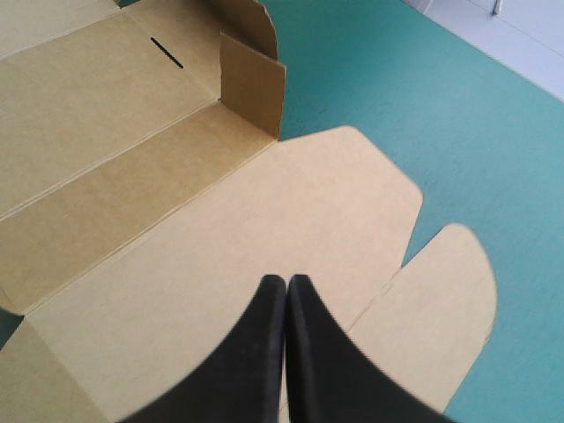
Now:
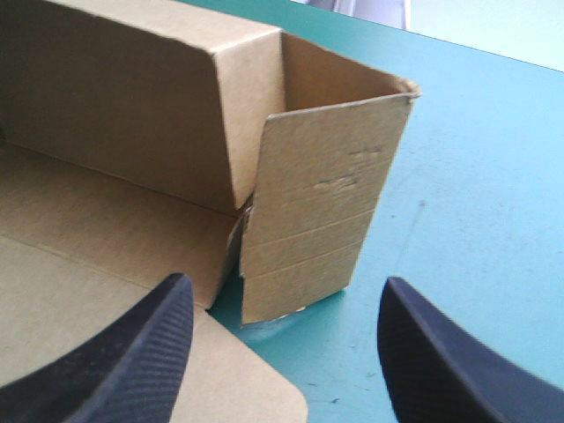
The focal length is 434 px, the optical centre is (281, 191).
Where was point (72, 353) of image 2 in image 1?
on the gripper
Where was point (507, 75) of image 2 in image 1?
out of view
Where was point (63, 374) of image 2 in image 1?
on the gripper
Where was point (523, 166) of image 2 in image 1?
out of view
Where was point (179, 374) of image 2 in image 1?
on the gripper
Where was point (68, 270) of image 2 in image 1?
[128, 257]
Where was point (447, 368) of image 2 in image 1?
on the gripper
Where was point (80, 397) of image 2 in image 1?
on the gripper
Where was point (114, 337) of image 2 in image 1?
on the gripper
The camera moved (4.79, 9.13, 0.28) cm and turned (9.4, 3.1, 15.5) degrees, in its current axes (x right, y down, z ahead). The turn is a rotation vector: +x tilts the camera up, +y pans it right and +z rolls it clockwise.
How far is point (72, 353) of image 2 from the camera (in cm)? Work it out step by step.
Match in image 1: it moves with the camera, so can't triangulate
Depth by eye ~ 7.9 cm
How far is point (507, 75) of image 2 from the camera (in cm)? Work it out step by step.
Match in image 1: out of view, so can't triangulate
Depth by eye ~ 62.0 cm
